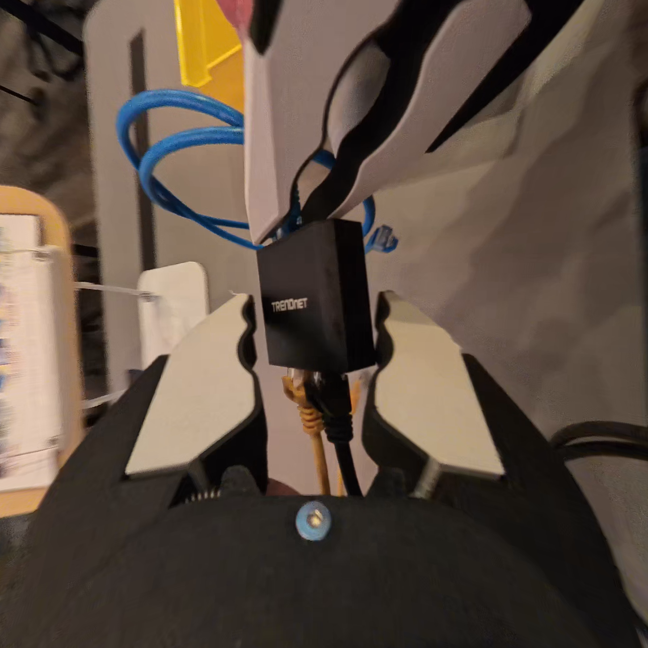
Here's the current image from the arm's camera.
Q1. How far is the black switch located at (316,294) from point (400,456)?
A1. 0.055 m

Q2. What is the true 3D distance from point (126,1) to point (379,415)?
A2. 0.791 m

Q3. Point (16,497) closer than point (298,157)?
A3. no

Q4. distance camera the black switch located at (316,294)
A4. 0.099 m

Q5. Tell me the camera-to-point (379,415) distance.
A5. 0.072 m

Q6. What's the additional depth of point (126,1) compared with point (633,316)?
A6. 0.265 m

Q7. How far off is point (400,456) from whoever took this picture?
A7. 0.068 m

